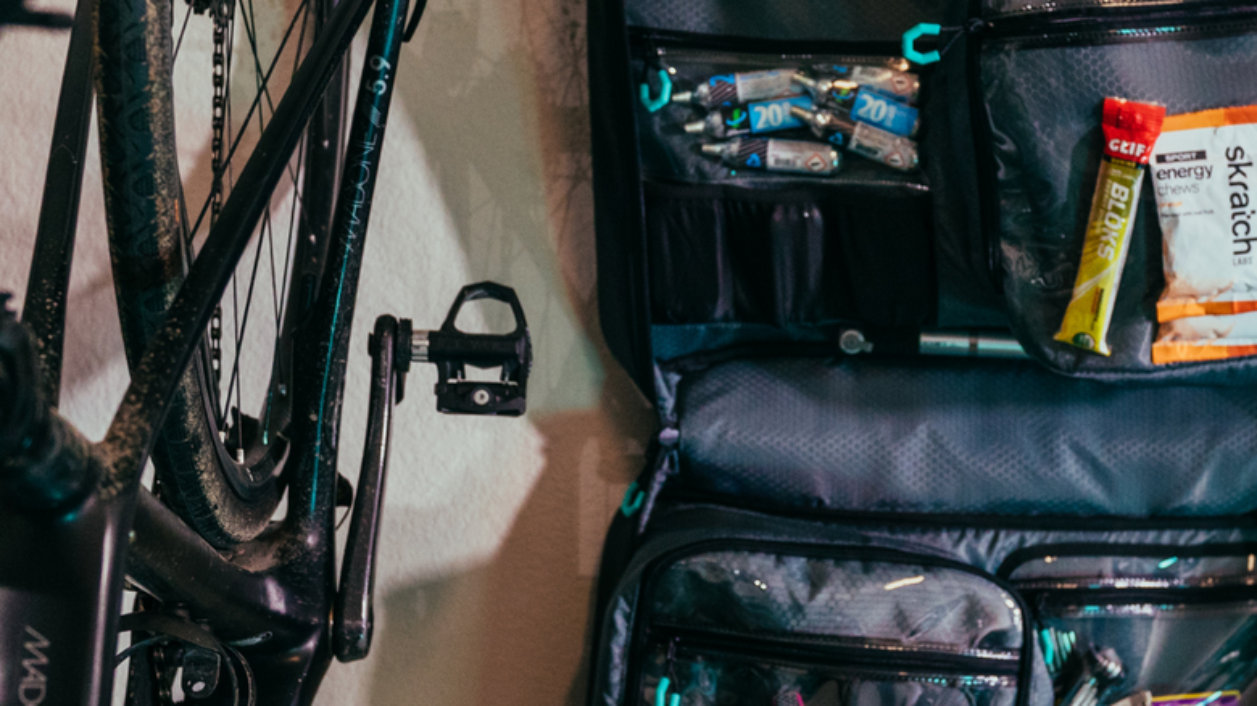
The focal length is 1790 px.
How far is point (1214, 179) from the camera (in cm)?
109.2
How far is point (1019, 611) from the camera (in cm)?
116.3
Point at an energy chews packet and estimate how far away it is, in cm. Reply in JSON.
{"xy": [1111, 220], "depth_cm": 109.4}
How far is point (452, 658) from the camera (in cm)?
127.8
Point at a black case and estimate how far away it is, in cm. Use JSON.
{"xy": [990, 432], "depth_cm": 121.1}
